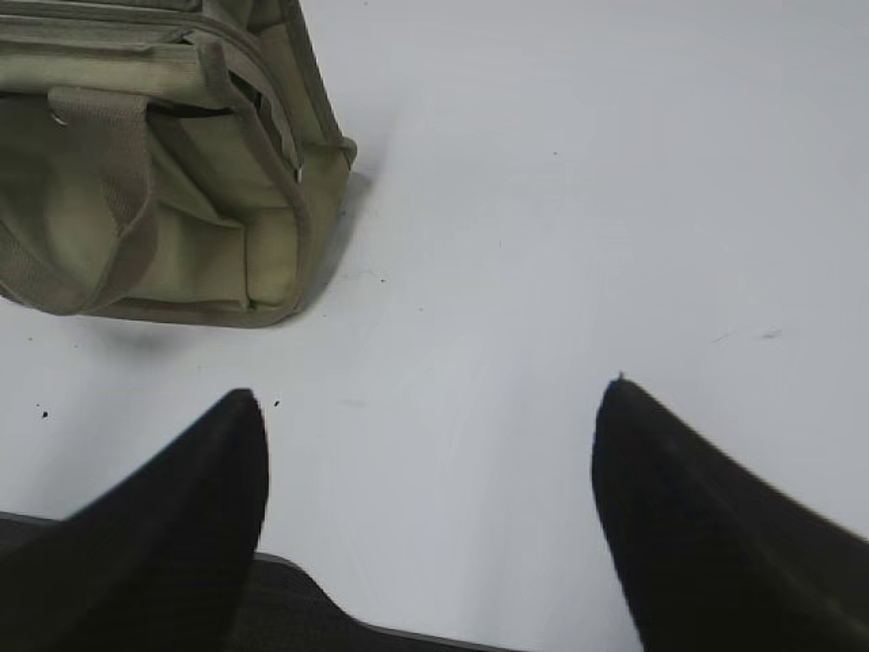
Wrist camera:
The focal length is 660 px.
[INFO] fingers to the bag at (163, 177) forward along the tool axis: 245 millimeters
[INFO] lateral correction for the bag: 133 millimeters to the left
